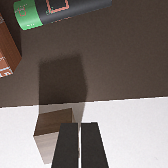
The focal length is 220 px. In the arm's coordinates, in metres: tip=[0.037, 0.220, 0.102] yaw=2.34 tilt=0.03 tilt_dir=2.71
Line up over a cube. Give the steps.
Cube: at (51, 132)
Spot straight below the gripper: (75, 55)
Gap right in the image ≈ -0.023 m
Gap up in the image ≈ -0.058 m
Image right, in the arm's axes = (cos(yaw), sin(yaw)) = (cos(2.34), sin(2.34)) = (-0.696, 0.718)
Image up, in the arm's axes = (-sin(yaw), cos(yaw)) = (-0.718, -0.696)
Move = gap right × image right + gap up × image up = -0.023 × (-0.696, 0.718) + (-0.058) × (-0.718, -0.696) = (0.058, 0.024) m
New position = tip + move = (0.037, 0.220) + (0.058, 0.024) = (0.095, 0.244) m
Distance to move = √(0.058² + 0.024²) = 0.063 m
Already lined up (within 0.02 m)? 0.063 ≥ 0.02, so no
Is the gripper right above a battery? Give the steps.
Battery: at (63, 3)
Spot straight below the gripper: (75, 55)
Gap right in the image ≈ -0.008 m
Gap up in the image ≈ 0.045 m
Image right, in the arm's axes = (cos(yaw), sin(yaw)) = (cos(2.34), sin(2.34)) = (-0.696, 0.718)
Image up, in the arm's axes = (-sin(yaw), cos(yaw)) = (-0.718, -0.696)
Move = gap right × image right + gap up × image up = -0.008 × (-0.696, 0.718) + 0.045 × (-0.718, -0.696) = (-0.027, -0.037) m
New position = tip + move = (0.037, 0.220) + (-0.027, -0.037) = (0.010, 0.183) m
Distance to move = √((-0.027)² + (-0.037)²) = 0.046 m
Lined up (within 0.02 m)? 0.046 ≥ 0.02, so no
